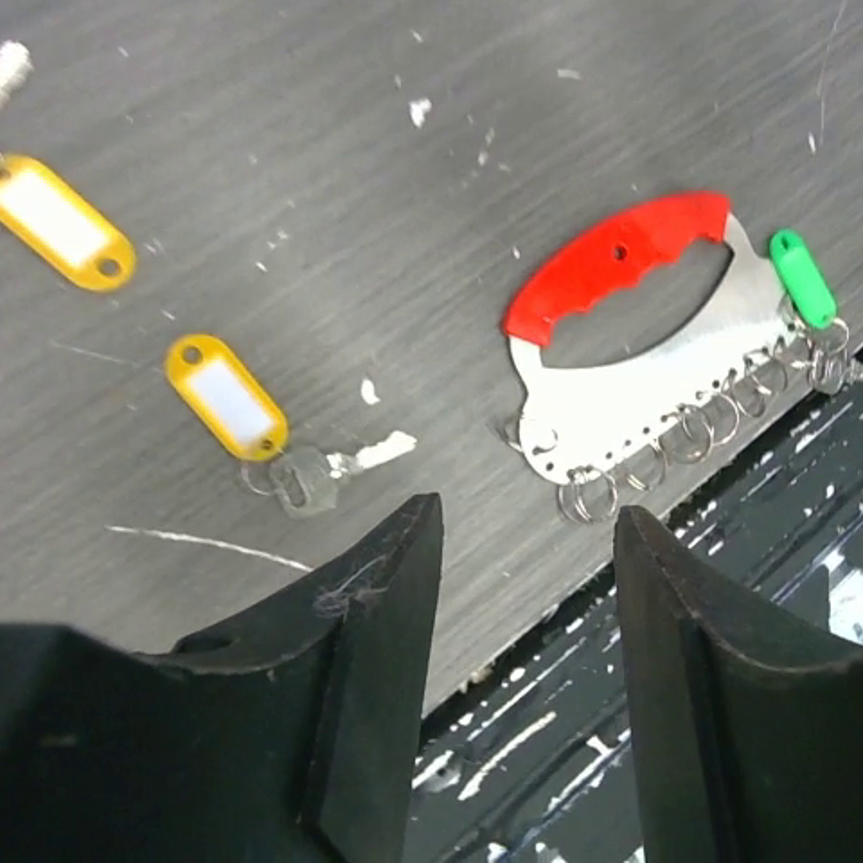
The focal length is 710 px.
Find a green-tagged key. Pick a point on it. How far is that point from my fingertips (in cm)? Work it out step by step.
Where the fingertips would meet: pixel (525, 514), depth ≈ 14.9 cm
Green-tagged key: pixel (793, 261), depth ≈ 31.9 cm
Forward = object depth − fingertip depth = 31.9 − 14.9 = 17.0 cm
Right of the fingertips ≈ 11.9 cm
Down from the fingertips ≈ -9.6 cm
Straight-line distance = √(forward² + right² + down²) = √(17.0² + 11.9² + (-9.6)²) = 22.9 cm
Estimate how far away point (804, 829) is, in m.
0.052
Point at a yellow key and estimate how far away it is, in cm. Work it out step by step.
Position in the image: (22, 193)
Edge pixels: (34, 248), (79, 197)
Span in pixels = √((79 − 34)² + (248 − 197)²) = 68 px
Real span ≈ 2.1 cm
Distance = focal length × real span / span in pixels = 710 × 2.1 / 68 = 21.9 cm
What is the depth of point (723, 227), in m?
0.307
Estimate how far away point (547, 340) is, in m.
0.280
